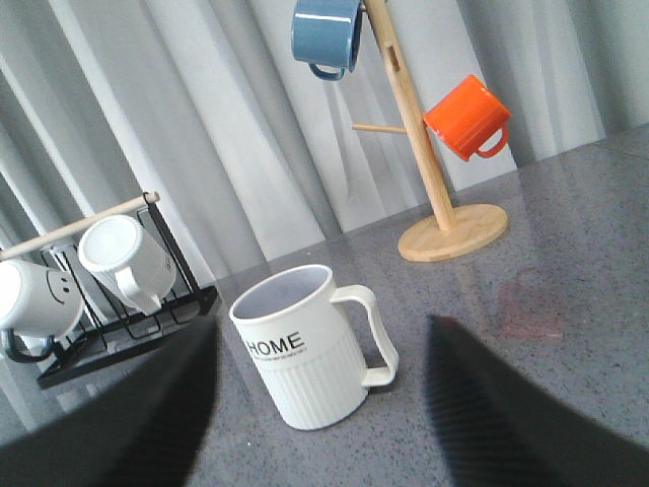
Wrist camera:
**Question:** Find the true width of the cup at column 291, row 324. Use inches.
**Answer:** Around 3.8 inches across.

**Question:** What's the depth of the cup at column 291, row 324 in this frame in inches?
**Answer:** Depth: 13.3 inches.

